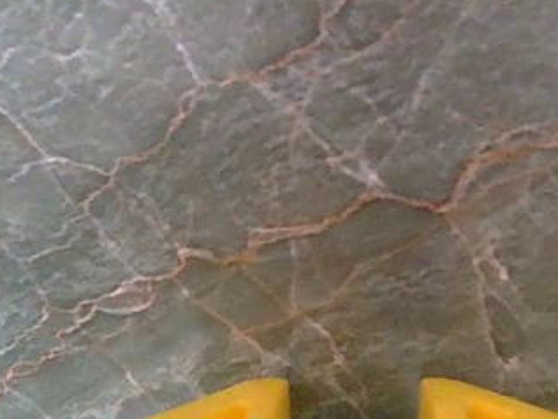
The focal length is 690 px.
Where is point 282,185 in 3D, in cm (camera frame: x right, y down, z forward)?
(0.1, -0.3, 8.2)

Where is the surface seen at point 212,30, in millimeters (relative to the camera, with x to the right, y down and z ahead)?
(-7, -20, 76)

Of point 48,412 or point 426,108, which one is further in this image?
point 48,412

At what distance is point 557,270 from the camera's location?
79mm

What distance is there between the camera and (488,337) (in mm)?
85

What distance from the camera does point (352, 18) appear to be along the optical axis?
0.071m

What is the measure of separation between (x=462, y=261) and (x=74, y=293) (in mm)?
51

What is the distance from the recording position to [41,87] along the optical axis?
0.274 feet

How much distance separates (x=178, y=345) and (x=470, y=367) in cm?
3.9

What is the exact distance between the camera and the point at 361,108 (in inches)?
2.97

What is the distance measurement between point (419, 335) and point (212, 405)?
27 mm

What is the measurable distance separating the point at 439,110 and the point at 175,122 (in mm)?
31

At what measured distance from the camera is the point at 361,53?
7.3 cm

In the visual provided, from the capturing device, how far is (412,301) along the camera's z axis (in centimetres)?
8.5

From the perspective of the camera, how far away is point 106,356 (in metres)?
0.100

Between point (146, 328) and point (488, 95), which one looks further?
point (146, 328)

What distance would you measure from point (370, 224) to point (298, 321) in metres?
0.017

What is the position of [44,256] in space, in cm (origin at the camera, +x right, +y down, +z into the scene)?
(-3.0, 0.6, 9.5)

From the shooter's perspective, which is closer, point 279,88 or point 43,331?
point 279,88

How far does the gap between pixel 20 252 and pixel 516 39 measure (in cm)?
6.8

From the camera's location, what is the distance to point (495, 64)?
0.229 ft
